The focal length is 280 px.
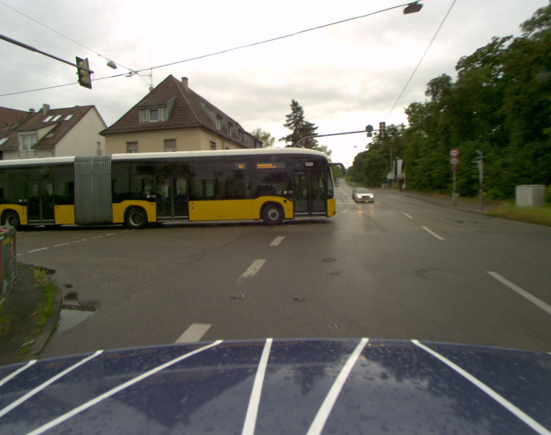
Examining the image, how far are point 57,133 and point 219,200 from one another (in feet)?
90.9

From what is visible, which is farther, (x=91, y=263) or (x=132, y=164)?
(x=132, y=164)

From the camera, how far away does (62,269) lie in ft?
21.4

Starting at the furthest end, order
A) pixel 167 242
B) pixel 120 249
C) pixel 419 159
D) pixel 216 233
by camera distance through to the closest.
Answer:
pixel 419 159
pixel 216 233
pixel 167 242
pixel 120 249

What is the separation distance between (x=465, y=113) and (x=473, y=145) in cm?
797

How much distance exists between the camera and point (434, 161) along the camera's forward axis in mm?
38011

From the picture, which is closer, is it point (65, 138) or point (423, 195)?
point (65, 138)

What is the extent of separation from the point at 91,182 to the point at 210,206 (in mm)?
5286

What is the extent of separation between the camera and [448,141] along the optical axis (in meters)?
39.4

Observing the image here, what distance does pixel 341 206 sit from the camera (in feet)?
74.0

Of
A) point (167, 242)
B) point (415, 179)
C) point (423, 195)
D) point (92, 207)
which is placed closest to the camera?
point (167, 242)

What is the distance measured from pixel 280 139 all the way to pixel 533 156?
46046 millimetres

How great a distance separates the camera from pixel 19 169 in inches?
488

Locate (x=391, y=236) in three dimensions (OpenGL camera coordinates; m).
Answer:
(3.43, -0.56, -8.59)

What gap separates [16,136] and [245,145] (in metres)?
25.3

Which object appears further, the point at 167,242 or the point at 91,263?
the point at 167,242

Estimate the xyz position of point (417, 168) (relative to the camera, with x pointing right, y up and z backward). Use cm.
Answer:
(2236, 786, -4481)

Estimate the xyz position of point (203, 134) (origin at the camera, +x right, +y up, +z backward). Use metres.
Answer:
(-6.55, 7.53, -24.85)

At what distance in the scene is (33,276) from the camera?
5.23m

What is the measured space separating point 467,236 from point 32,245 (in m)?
14.1

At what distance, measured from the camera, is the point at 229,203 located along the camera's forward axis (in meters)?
12.0

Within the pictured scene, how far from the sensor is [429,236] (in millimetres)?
8396

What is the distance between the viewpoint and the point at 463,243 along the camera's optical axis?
24.5ft
